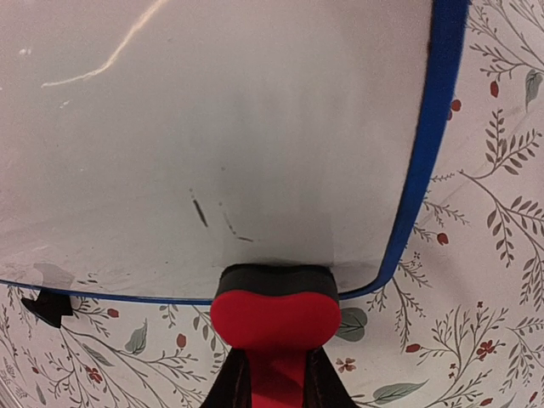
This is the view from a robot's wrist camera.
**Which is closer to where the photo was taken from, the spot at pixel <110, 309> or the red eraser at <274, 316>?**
The red eraser at <274, 316>.

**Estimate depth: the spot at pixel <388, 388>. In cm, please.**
About 13.3 cm.

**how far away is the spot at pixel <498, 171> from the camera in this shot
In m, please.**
About 0.122 m.

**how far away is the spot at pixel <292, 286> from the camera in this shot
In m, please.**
About 0.078 m.

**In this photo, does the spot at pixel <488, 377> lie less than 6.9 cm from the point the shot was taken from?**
No.

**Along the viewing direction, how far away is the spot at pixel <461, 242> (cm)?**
About 12.6 cm.

